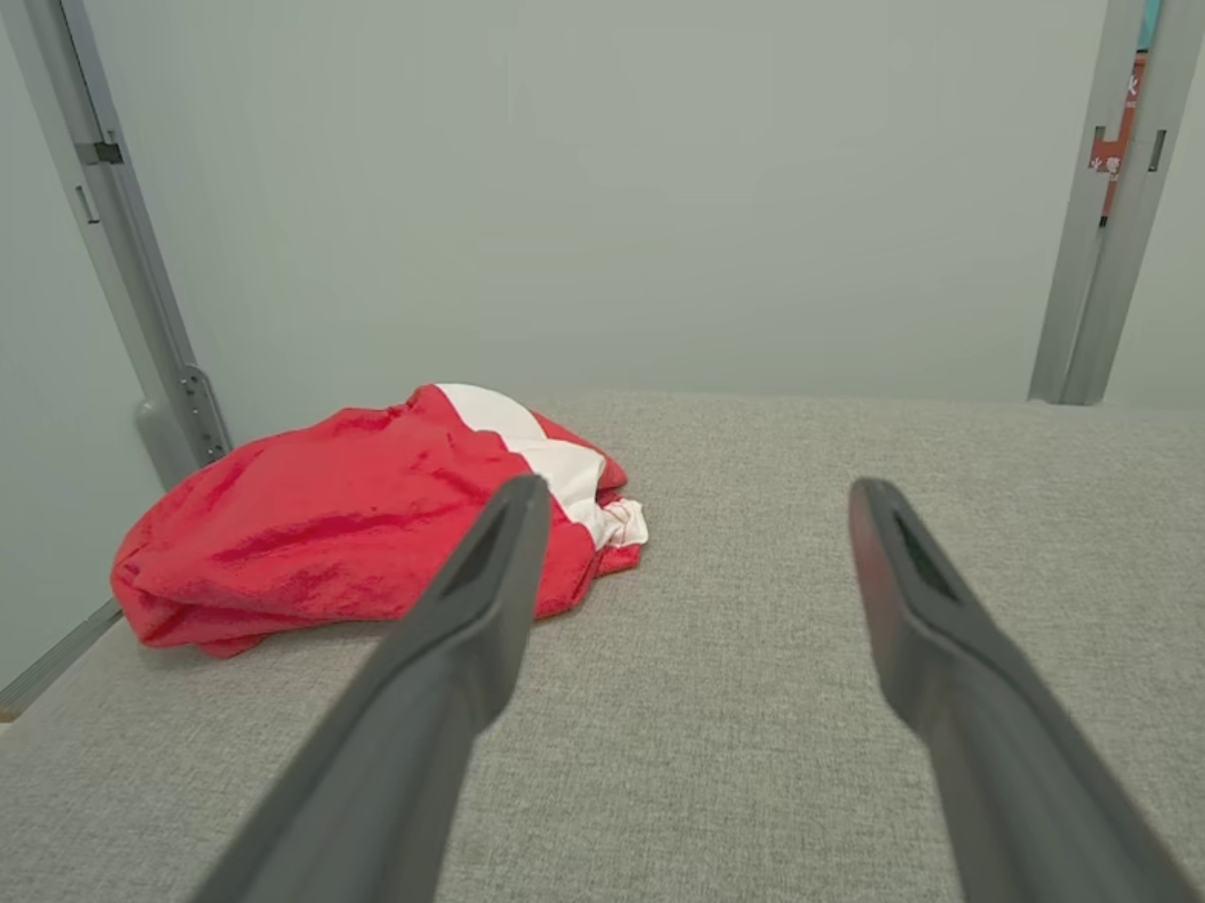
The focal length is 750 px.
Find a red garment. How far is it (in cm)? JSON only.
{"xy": [303, 536], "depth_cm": 29.8}
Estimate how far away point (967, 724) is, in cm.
7.3
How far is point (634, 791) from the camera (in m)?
0.233
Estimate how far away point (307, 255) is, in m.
0.812
